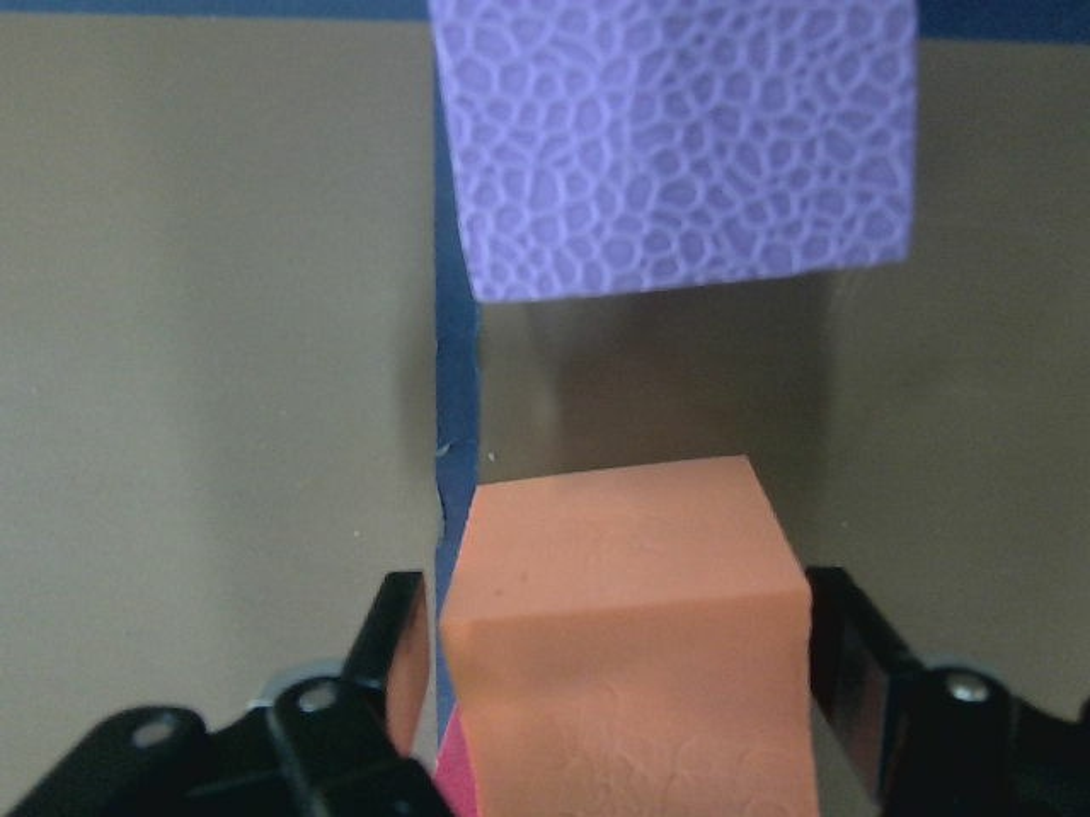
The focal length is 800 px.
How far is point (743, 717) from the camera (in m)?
0.128
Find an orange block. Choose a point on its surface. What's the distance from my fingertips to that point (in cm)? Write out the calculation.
Where the fingertips would meet: pixel (616, 599), depth ≈ 15.9 cm
Orange block: pixel (625, 625), depth ≈ 12.5 cm
Ahead = object depth - fingertip depth = 12.5 - 15.9 = -3.4 cm
Right of the fingertips ≈ -0.1 cm
Down from the fingertips ≈ -0.4 cm
Straight-line distance = √(ahead² + right² + down²) = √((-3.4)² + (-0.1)² + (-0.4)²) = 3.4 cm
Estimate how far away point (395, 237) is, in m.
0.167
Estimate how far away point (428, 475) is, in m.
0.185
